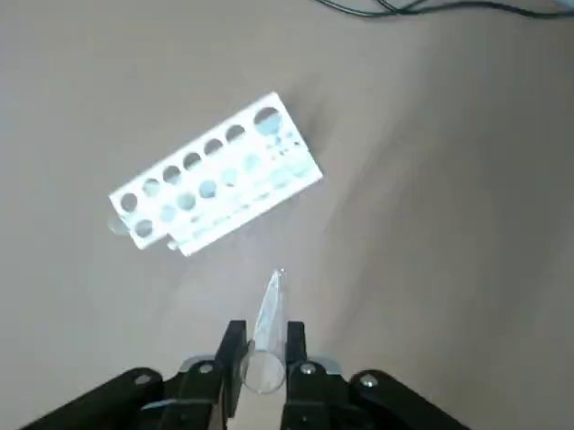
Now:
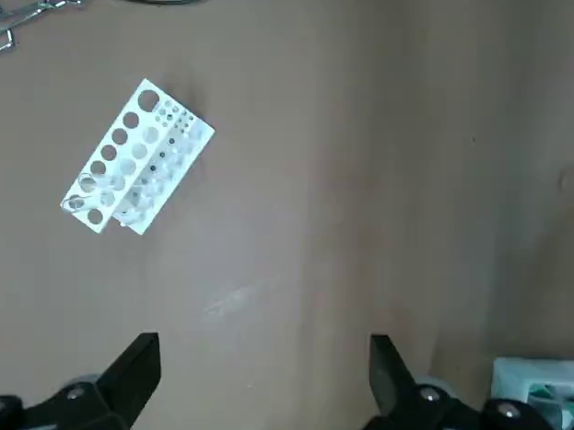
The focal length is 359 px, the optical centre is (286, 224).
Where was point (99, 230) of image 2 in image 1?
[142, 246]
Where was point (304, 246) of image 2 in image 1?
[364, 350]
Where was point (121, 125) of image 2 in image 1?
[220, 136]
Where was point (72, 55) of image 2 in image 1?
[196, 22]
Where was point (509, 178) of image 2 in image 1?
out of view
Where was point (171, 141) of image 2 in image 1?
[268, 171]
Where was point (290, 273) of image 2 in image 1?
hidden
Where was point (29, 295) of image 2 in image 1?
[38, 263]
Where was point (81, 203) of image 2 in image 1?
[135, 207]
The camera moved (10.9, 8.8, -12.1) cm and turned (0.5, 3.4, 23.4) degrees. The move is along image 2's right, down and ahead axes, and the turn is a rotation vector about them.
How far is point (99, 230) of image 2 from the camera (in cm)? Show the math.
In image 1: (142, 246)
Lens distortion: small
With the camera's turn undone = (142, 246) rotated by (-0.5, -3.4, -23.4) degrees = (139, 311)
Disparity in y = 311 - 230 = 81 px
Pixels from centre = 311 - 224 = 87 px
Depth = (focal length * move down - pixels from centre * move ahead) / disparity = (359 * 8.8 - 87 * (-12.1)) / 81 = (3159.2 - (-1052.7)) / 81 = 4211.9 / 81 = 52.0 cm
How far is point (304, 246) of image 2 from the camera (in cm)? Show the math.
In image 1: (364, 350)
Lens distortion: small
With the camera's turn undone = (364, 350) rotated by (-0.5, -3.4, -23.4) degrees = (386, 315)
Disparity in x = 386 - 304 = 82 px
Pixels from centre = 386 - 286 = 100 px
Depth = (focal length * move right - pixels from centre * move ahead) / disparity = (359 * 10.9 - 100 * (-12.1)) / 82 = (3913.1 - (-1210)) / 82 = 5123.1 / 82 = 62.5 cm
